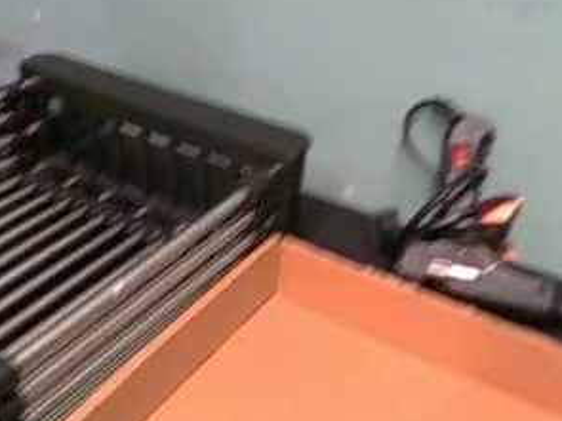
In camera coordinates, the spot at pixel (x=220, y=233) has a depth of 38.6 centimetres.
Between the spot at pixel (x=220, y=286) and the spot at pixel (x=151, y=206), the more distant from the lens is the spot at pixel (x=151, y=206).
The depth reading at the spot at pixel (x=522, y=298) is 42.7 centimetres.
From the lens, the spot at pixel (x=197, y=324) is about 36.8 centimetres away.
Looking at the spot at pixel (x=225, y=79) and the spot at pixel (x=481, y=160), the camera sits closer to the spot at pixel (x=481, y=160).
